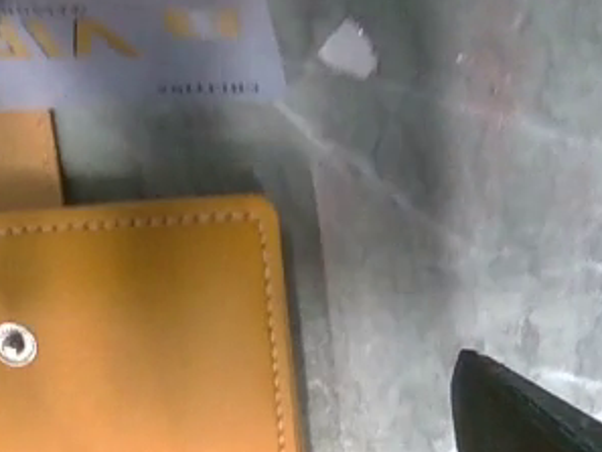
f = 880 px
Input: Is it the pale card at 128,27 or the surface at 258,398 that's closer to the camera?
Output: the pale card at 128,27
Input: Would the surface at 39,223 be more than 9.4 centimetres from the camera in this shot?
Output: yes
